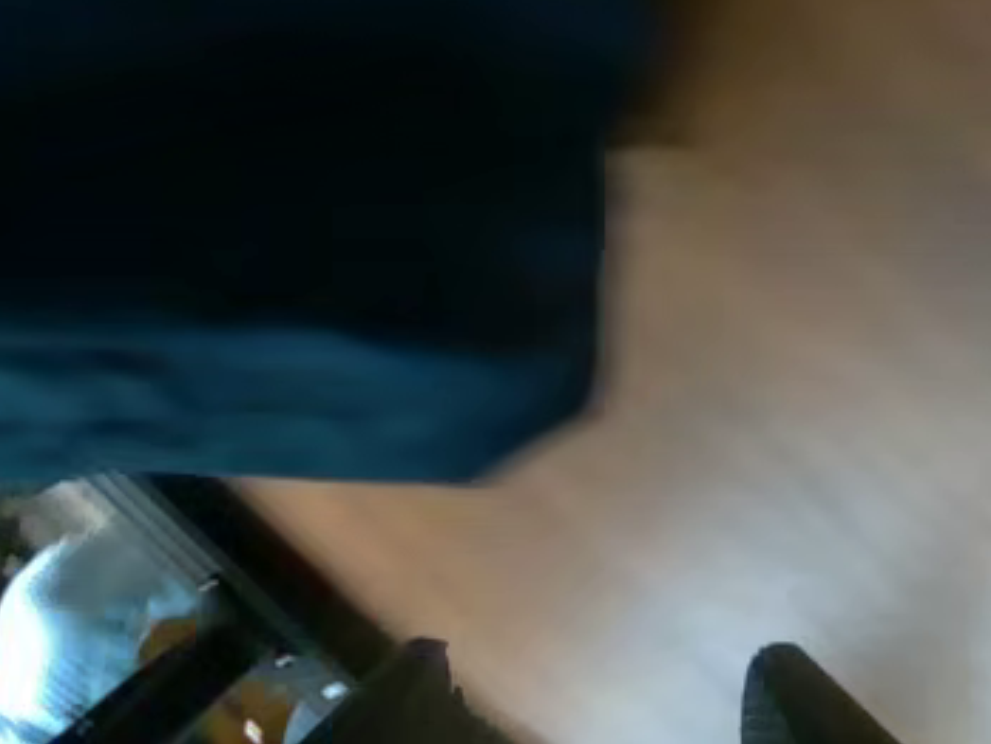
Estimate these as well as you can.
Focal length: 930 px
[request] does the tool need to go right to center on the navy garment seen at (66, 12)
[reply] No
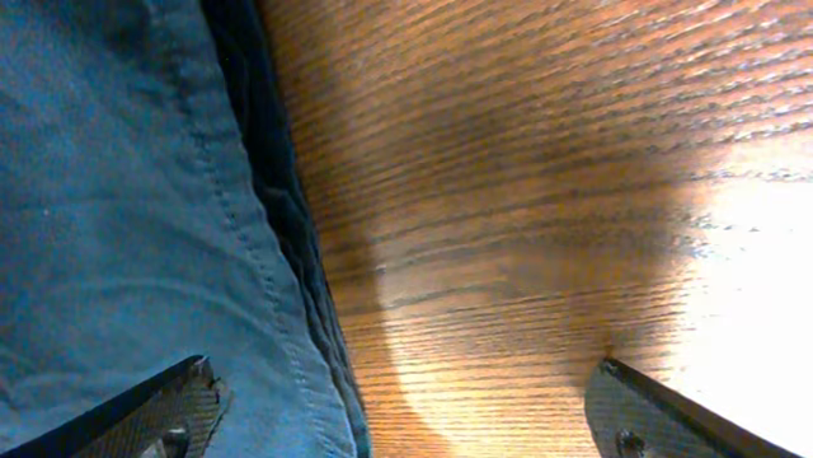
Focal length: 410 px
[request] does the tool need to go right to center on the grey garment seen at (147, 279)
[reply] No
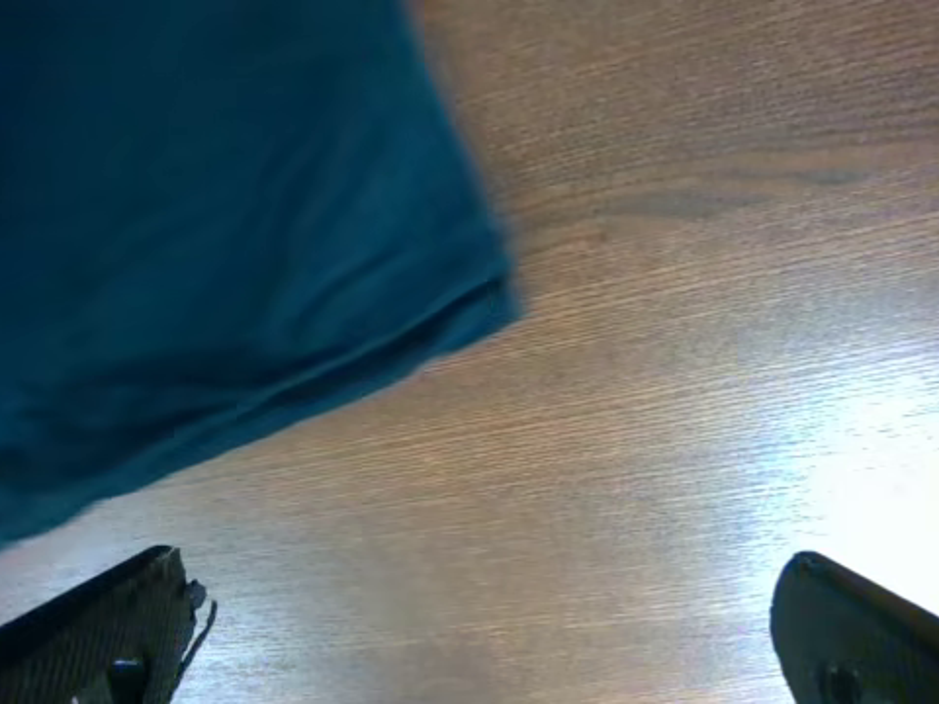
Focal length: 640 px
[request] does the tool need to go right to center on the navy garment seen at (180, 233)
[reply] No
